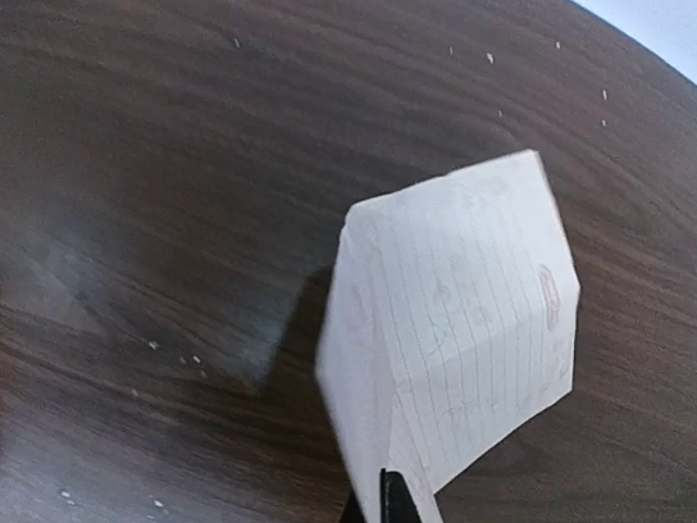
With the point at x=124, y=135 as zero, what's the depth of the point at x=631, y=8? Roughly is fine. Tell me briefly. 5 in farther.
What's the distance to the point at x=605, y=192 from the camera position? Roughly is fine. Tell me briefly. The camera is 11 in from the point at x=605, y=192.
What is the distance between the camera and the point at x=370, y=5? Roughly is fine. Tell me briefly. The point at x=370, y=5 sits about 11 in away.
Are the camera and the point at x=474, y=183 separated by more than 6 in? Yes
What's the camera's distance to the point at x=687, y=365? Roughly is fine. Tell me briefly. Estimated at 10 in.
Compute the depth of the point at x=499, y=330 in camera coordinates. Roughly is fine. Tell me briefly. Approximately 9 in.
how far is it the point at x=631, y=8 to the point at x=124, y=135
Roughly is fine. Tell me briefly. That's roughly 20 in.
